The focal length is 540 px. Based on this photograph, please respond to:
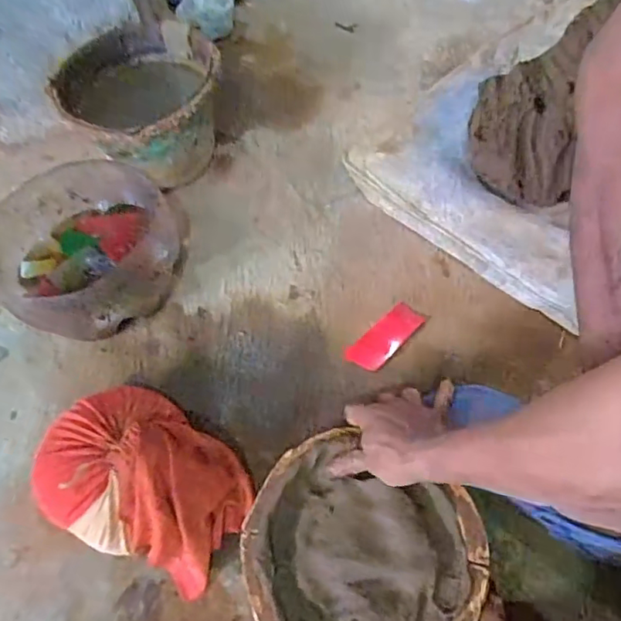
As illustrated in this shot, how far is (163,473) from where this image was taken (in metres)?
0.55

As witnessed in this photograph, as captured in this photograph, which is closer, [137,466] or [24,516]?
[137,466]

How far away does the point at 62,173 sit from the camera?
30.08 inches

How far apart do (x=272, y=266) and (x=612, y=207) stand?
478mm

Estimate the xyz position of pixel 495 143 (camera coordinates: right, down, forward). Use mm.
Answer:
(257, -232, 748)

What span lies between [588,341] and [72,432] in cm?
51.9

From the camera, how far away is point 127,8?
2.745 feet

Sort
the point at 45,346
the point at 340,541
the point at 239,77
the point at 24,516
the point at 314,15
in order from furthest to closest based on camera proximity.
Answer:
the point at 314,15
the point at 239,77
the point at 45,346
the point at 24,516
the point at 340,541

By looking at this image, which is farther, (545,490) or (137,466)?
(137,466)

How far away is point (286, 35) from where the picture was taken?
1036 mm

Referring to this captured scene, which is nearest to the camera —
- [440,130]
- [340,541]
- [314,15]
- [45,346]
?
[340,541]

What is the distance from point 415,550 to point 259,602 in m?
0.15

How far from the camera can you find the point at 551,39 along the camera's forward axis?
93.0 centimetres

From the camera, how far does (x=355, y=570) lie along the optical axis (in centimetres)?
51.3

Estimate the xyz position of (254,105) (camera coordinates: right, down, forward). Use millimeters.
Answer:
(-101, -369, 969)

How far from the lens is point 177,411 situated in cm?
63.8

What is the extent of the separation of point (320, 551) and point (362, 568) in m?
0.04

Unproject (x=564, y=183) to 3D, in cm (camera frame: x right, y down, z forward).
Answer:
(34.5, -17.3, 73.2)

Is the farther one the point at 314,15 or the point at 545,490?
the point at 314,15

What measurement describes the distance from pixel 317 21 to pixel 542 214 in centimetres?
65.7

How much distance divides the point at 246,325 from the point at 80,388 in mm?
230

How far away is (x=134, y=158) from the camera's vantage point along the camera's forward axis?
0.80 m

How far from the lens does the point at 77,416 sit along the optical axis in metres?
0.60
